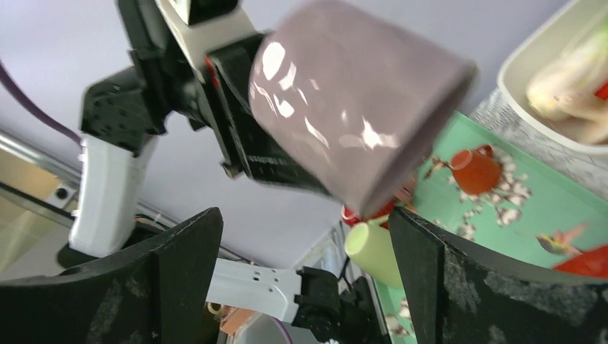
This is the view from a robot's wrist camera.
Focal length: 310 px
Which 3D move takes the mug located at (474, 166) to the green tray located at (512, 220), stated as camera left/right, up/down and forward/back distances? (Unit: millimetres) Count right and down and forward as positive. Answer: 26, 73, -47
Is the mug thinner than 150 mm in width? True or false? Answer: True.
